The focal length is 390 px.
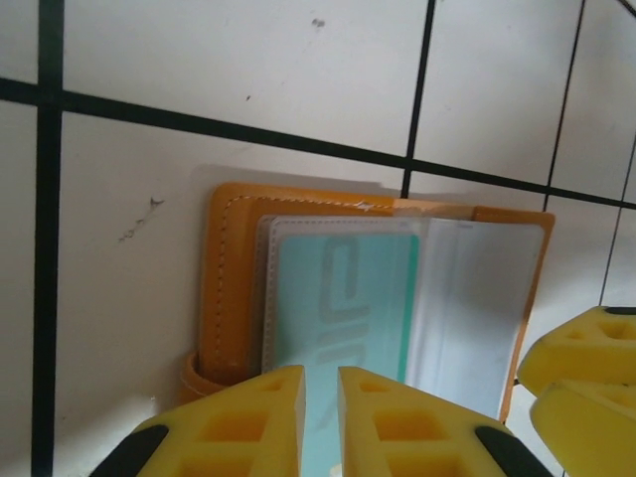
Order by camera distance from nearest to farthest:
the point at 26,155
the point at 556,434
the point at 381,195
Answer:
the point at 26,155, the point at 556,434, the point at 381,195

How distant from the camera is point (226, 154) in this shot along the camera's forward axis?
0.310ft

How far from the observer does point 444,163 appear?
141 millimetres

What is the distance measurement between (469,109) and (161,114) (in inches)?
4.31

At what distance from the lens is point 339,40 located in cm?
10.7

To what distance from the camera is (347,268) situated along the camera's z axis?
0.112 meters

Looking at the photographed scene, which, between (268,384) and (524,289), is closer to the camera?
(268,384)

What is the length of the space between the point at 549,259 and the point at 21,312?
0.218m

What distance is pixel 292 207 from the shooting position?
10.3cm

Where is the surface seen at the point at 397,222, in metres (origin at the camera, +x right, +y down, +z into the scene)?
(0.026, -0.006, 0.123)

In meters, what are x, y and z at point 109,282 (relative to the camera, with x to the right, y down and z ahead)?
(-0.045, 0.009, 0.085)

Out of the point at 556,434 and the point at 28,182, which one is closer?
the point at 28,182

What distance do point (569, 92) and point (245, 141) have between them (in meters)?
0.169

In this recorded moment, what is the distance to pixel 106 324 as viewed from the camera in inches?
3.38

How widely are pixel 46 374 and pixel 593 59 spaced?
0.251 m

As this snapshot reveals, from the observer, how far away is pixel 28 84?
7.1 cm

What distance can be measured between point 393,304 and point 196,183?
0.070m

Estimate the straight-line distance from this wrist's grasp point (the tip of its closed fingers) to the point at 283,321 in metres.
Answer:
0.019

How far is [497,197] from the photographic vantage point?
164 millimetres

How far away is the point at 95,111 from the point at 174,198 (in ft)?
0.075

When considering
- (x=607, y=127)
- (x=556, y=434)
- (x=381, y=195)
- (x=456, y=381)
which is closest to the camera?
(x=556, y=434)

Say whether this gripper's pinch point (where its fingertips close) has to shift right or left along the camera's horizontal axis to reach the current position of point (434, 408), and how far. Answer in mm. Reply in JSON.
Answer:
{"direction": "right", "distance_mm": 20}

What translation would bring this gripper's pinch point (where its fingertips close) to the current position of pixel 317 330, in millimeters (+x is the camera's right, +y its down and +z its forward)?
(-1, -9, 15)

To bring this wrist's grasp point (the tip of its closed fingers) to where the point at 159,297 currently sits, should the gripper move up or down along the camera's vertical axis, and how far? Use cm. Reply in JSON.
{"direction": "up", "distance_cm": 2.1}

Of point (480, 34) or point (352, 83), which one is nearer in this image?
point (352, 83)

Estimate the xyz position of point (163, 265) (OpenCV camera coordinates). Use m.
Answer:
(-0.035, 0.006, 0.091)

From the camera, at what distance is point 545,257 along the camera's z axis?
19.9 centimetres
